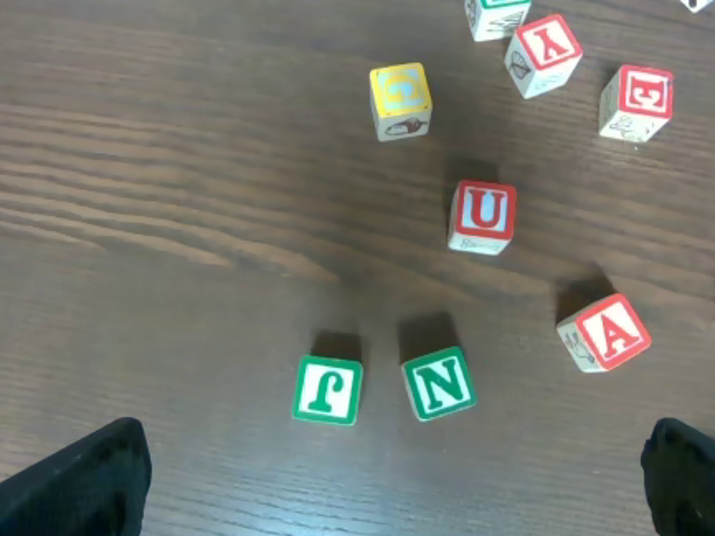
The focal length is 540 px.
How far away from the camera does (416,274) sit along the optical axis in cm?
30.0

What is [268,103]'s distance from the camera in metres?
0.328

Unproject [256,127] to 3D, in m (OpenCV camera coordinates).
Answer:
(-0.060, -0.084, 0.325)

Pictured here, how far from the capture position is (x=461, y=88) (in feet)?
1.068

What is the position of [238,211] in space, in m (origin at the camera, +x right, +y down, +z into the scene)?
(-0.068, -0.032, 0.313)

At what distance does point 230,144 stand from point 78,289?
11.8cm

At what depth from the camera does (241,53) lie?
0.337 meters

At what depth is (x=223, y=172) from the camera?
1.045 feet

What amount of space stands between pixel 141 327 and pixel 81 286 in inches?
1.66

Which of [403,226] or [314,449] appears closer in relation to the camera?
[314,449]

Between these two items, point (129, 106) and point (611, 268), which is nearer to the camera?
point (611, 268)

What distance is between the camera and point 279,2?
0.345 metres

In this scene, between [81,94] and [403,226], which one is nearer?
[403,226]

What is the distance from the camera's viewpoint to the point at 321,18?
0.341m

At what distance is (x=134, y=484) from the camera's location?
0.311ft

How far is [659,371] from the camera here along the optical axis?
0.926 ft

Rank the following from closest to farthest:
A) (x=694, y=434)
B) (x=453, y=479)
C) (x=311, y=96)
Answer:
(x=694, y=434) → (x=453, y=479) → (x=311, y=96)

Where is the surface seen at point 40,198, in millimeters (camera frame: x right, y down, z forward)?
(-183, -40, 320)

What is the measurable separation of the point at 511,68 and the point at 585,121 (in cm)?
5.6

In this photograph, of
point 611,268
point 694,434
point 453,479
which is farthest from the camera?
point 611,268

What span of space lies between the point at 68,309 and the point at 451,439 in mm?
220

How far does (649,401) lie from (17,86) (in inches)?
16.25

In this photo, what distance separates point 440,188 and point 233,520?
0.209 metres
